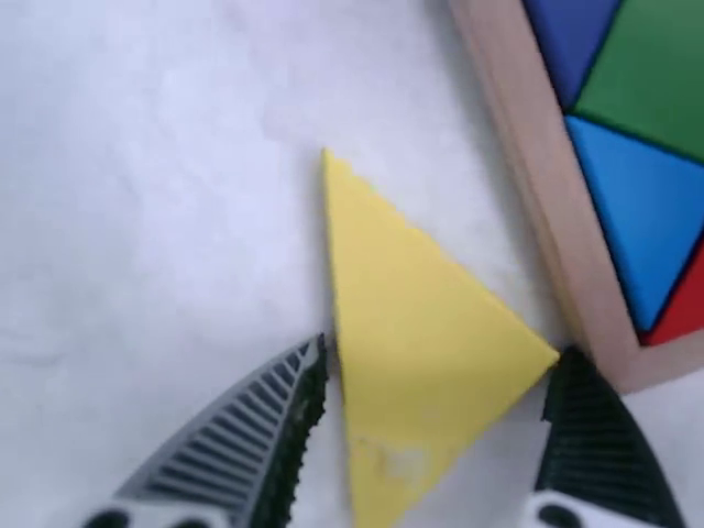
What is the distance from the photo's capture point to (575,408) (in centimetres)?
9.9

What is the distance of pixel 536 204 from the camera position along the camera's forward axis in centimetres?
11.1

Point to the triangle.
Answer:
(417,330)

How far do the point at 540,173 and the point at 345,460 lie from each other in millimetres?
85

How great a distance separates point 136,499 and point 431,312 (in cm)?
7.0

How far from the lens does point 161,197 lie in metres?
0.12

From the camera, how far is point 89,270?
0.404 feet

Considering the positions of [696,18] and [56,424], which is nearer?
[696,18]

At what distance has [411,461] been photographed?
0.12 m

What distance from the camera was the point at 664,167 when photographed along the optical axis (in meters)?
0.10

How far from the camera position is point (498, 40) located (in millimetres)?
103

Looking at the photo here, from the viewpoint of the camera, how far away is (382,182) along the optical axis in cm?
11.8

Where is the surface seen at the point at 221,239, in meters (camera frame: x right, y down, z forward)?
(-0.031, -0.006, 0.120)

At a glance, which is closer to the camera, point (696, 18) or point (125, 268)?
point (696, 18)

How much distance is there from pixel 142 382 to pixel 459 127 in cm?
10.1

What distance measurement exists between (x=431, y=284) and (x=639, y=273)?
4.5 centimetres

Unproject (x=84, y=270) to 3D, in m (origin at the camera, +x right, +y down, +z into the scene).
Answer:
(-0.066, 0.001, 0.123)
